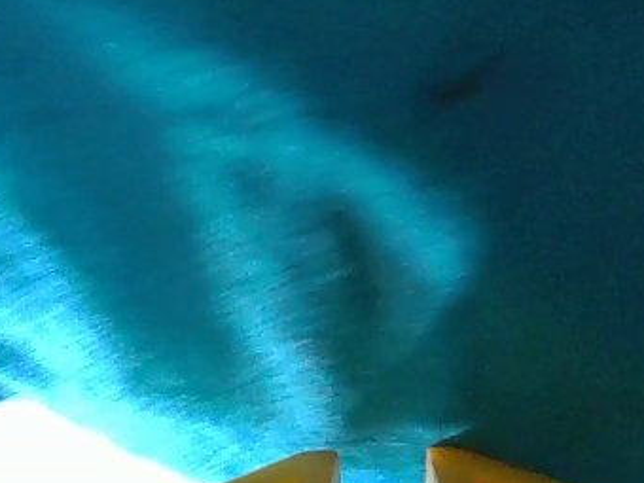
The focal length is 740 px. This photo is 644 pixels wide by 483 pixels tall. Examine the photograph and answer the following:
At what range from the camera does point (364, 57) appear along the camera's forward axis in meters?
0.07

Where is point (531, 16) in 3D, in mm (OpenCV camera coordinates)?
(18, -20, 62)

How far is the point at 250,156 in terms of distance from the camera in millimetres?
77

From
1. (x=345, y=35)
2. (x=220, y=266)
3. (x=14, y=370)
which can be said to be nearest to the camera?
(x=345, y=35)

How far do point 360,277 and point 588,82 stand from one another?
0.108 ft

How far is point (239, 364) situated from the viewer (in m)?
0.10

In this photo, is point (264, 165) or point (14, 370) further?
point (14, 370)

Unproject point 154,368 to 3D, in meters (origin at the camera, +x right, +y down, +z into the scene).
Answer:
(-0.022, 0.017, 0.102)

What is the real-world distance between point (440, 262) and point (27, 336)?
0.186 feet

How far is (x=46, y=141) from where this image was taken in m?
0.08

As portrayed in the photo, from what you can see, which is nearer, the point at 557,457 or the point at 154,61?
the point at 154,61

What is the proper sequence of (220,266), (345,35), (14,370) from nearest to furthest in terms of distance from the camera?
1. (345,35)
2. (220,266)
3. (14,370)

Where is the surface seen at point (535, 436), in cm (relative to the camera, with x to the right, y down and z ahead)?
(2.8, 2.5, 9.5)

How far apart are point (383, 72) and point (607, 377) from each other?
0.05 meters

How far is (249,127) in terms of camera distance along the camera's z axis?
0.07m

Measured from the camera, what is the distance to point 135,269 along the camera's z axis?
90mm

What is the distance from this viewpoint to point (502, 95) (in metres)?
0.07

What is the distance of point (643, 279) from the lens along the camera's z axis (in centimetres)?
7.8

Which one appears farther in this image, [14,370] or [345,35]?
[14,370]

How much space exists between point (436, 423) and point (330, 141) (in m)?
0.04

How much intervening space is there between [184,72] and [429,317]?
0.04m

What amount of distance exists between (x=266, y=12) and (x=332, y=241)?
0.03m

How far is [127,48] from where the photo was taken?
0.07 meters
